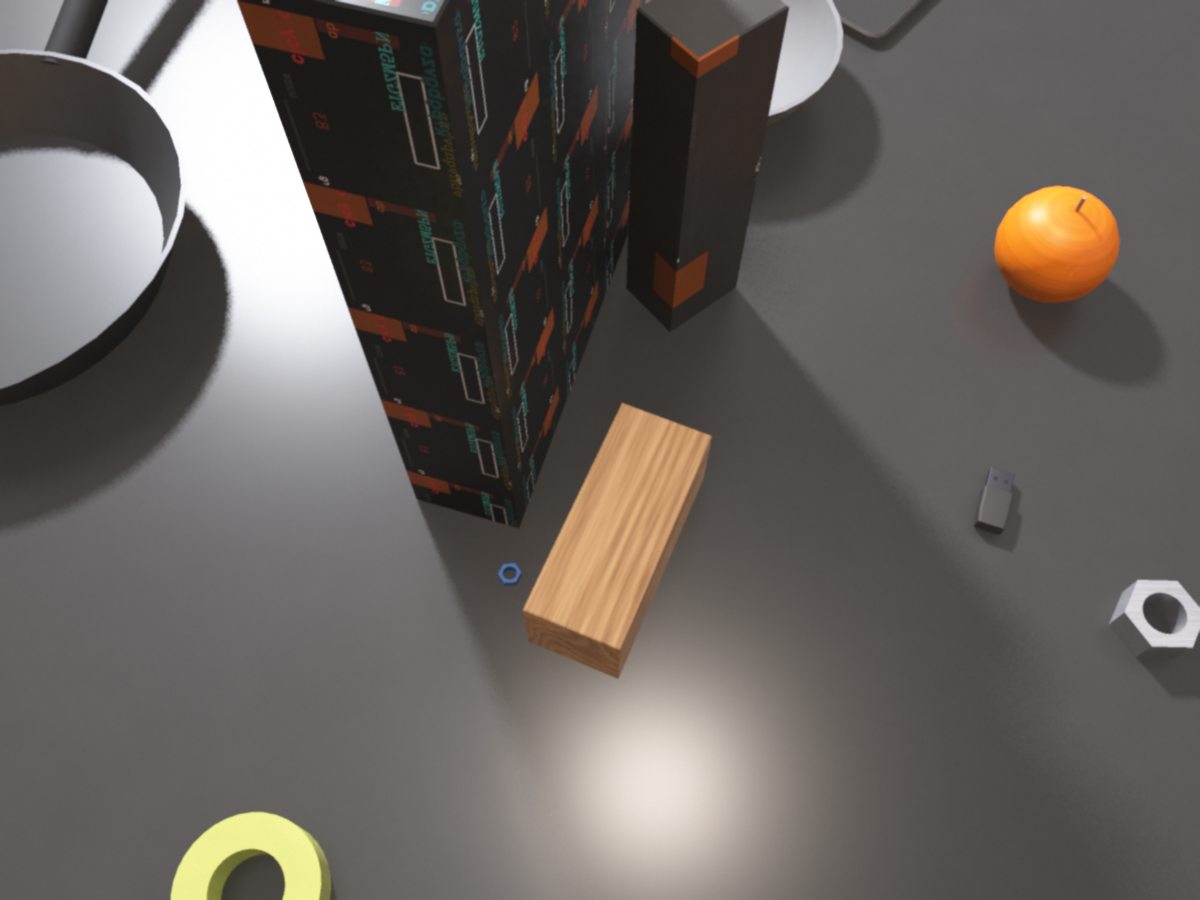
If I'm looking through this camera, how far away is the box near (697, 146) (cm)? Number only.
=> 46.6
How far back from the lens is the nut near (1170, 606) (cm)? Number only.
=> 50.9
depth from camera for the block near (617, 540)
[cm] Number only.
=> 48.4
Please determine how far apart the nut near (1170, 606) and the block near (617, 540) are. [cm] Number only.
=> 26.5
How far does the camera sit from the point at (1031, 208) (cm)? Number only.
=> 56.5
